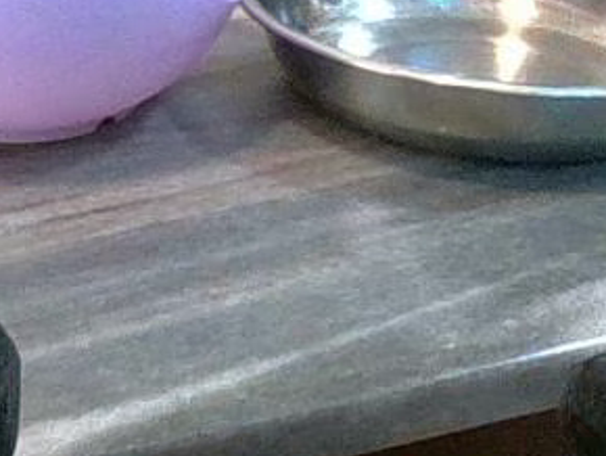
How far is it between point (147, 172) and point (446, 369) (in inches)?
4.12

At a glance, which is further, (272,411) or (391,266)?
(391,266)

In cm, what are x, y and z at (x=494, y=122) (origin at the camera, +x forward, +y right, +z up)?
(22.8, 4.9, 2.6)

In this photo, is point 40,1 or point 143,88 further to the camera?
point 143,88

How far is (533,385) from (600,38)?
6.49 inches

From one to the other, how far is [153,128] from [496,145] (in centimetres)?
10.0

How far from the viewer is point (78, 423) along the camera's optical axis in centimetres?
16.0

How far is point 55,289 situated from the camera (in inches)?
7.64

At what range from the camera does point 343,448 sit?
0.174 m

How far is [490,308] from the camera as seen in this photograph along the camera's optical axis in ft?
0.647

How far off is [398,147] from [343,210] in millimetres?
38

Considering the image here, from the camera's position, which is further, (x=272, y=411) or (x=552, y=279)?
(x=552, y=279)

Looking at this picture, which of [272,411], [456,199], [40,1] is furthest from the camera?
[456,199]

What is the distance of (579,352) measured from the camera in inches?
7.39

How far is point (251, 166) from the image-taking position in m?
0.245

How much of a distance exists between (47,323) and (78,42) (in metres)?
0.069

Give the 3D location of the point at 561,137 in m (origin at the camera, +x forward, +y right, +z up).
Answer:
(0.232, 0.067, 0.023)

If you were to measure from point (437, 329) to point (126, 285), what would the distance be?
7.1 cm

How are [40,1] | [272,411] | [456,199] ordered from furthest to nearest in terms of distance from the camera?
1. [456,199]
2. [40,1]
3. [272,411]

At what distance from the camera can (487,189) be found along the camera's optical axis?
241mm

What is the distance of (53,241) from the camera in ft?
0.690

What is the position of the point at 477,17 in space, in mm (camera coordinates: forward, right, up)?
(319, 61, 74)

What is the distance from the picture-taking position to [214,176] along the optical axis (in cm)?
24.0
